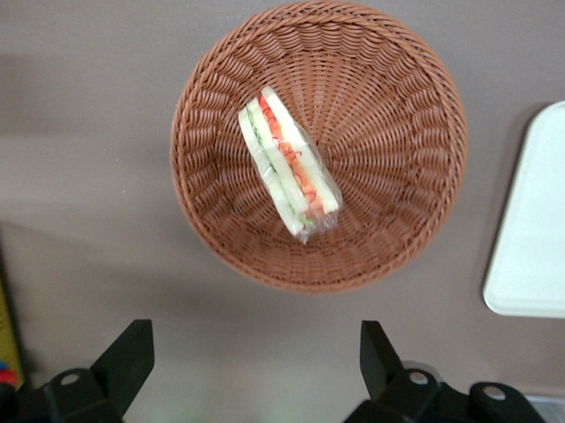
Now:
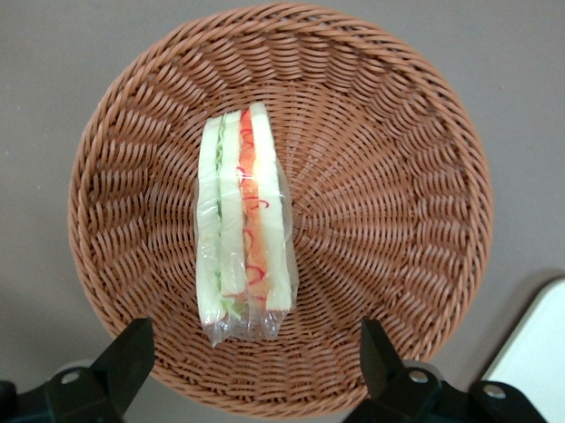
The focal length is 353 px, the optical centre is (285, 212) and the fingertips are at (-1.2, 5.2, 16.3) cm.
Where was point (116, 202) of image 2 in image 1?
[202, 172]
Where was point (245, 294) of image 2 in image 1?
[310, 209]
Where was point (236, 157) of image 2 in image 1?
[268, 131]
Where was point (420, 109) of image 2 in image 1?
[410, 65]
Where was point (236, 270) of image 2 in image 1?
[299, 199]
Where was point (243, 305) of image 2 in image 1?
[311, 216]
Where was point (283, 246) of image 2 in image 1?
[320, 174]
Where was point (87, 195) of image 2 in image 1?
[184, 172]
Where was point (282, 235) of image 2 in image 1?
[317, 167]
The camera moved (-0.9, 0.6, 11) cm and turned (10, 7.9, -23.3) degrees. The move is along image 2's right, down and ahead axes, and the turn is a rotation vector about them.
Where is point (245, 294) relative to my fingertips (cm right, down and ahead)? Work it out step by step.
Same point in image 1: (310, 209)
Lens distortion: small
With the camera's turn undone = (310, 209) rotated by (-10, -7.9, 23.3) degrees = (249, 270)
Parallax in y = 270 − 294 = -24 px
Pixels from centre = 270 − 212 = 58 px
Depth = (focal length × move down − pixels from centre × move ahead) ÷ parallax = (353 × 0.6 − 58 × 11) ÷ (-24) = (211.8 − 638) ÷ (-24) = -426.2 ÷ (-24) = 17.8 cm
Right of the camera = (x − centre x) × depth ÷ focal length = (245 − 285) × 17.8 ÷ 353 = -2.0 cm
Down from the camera = (y − centre y) × depth ÷ focal length = (294 − 212) × 17.8 ÷ 353 = 4.1 cm
From the fingertips = (right, down, depth) − fingertips = (-2.0, 4.1, 17.8) − (-1.2, 5.2, 16.3) = (-0.8, -1.1, 1.5) cm
Between the fingers? no
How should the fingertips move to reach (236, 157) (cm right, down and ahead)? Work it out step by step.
Same point in image 1: (268, 131)
Lens distortion: small
With the camera's turn undone = (268, 131) rotated by (-10, -7.9, 23.3) degrees = (242, 182)
Parallax in y = 182 − 157 = 25 px
Pixels from centre = 182 − 212 = -30 px
Depth = (focal length × move down − pixels from centre × move ahead) ÷ parallax = (353 × 0.6 − (-30) × 11) ÷ 25 = (211.8 − (-330)) ÷ 25 = 541.8 ÷ 25 = 21.7 cm
Right of the camera = (x − centre x) × depth ÷ focal length = (236 − 285) × 21.7 ÷ 353 = -3.0 cm
Down from the camera = (y − centre y) × depth ÷ focal length = (157 − 212) × 21.7 ÷ 353 = -3.4 cm
From the fingertips = (right, down, depth) − fingertips = (-3.0, -3.4, 21.7) − (-1.2, 5.2, 16.3) = (-1.8, -8.6, 5.4) cm
Between the fingers? no
